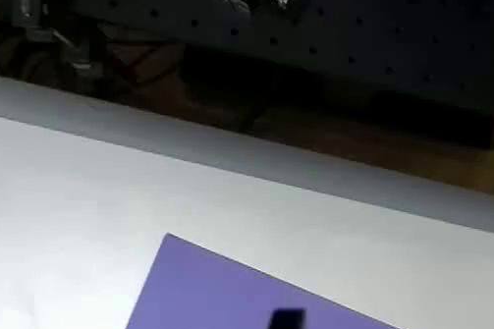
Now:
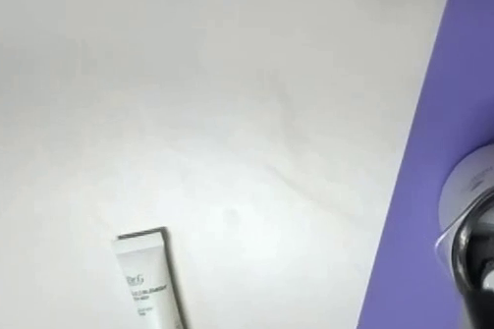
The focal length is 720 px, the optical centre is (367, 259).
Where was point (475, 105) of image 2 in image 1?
out of view
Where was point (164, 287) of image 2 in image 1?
out of view
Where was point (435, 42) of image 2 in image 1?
[141, 292]
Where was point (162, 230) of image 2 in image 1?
out of view
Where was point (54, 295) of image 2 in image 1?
out of view
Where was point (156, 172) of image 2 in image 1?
out of view
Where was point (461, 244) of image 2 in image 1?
out of view
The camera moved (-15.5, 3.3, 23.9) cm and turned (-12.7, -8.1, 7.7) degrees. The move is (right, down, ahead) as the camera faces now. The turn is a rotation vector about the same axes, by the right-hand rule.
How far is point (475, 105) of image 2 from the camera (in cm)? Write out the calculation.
Match in image 1: out of view, so can't triangulate
Estimated depth ~ 43.7 cm
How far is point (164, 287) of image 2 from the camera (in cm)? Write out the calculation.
Match in image 1: out of view, so can't triangulate
Estimated depth ~ 47.1 cm
